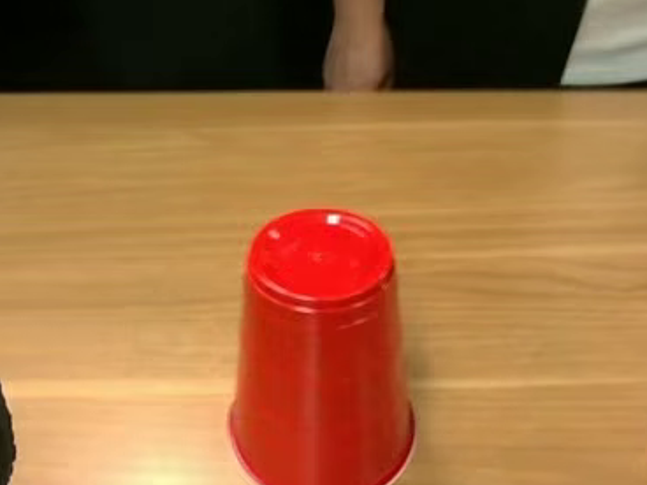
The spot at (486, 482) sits 13.2 inches from the camera.
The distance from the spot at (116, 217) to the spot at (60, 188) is 2.5 inches.
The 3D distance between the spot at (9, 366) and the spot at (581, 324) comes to 13.0 inches.
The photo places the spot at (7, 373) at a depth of 15.1 inches.
